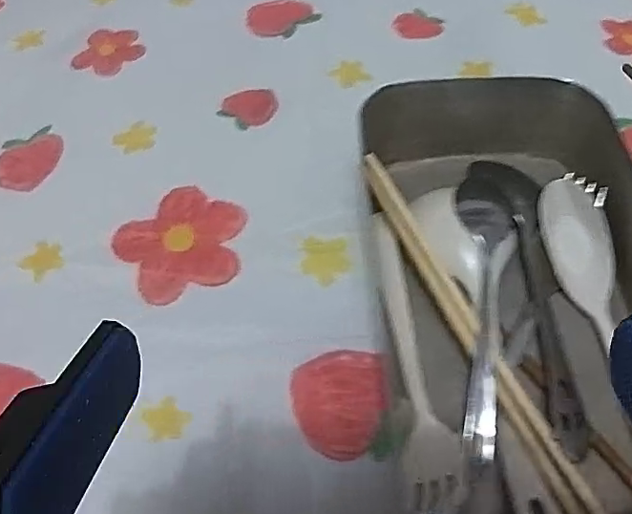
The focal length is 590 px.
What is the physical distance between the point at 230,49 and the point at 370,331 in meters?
0.223

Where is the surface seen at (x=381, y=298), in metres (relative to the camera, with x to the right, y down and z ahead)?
(0.028, 0.018, 0.257)

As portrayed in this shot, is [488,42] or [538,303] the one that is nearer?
[538,303]

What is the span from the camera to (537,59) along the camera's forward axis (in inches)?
13.85

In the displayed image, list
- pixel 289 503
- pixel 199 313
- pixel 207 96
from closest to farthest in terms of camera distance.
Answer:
pixel 289 503 → pixel 199 313 → pixel 207 96

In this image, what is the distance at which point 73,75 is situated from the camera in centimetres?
37.0

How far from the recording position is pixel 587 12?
383 mm

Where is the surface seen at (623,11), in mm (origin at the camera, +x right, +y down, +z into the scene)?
(240, -185, 382)

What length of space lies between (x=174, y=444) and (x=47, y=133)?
21.8 centimetres

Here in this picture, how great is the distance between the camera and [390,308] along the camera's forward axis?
250mm

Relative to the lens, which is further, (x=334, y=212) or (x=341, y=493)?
(x=334, y=212)

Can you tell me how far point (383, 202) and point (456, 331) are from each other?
67mm

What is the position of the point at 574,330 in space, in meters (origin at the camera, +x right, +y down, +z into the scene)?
(0.114, 0.036, 0.245)

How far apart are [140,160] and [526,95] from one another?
0.213m

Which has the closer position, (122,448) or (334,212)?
(122,448)

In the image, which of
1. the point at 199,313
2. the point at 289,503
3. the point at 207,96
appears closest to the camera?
the point at 289,503

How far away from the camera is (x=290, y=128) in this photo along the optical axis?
0.327 m

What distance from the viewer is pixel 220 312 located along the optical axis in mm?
265

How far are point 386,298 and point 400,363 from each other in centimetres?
3.0

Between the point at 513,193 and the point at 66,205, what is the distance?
235 mm

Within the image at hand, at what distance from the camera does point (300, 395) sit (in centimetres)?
24.1

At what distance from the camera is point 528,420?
0.221m

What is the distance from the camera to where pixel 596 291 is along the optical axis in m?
0.244
